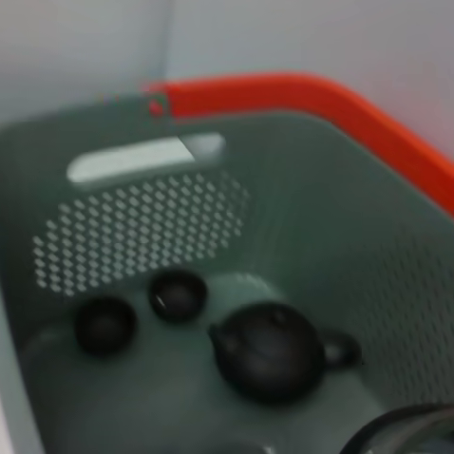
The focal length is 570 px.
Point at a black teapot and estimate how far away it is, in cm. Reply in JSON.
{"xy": [270, 352], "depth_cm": 40.7}
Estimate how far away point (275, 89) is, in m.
0.407
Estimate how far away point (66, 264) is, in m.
0.416
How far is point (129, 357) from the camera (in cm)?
44.4
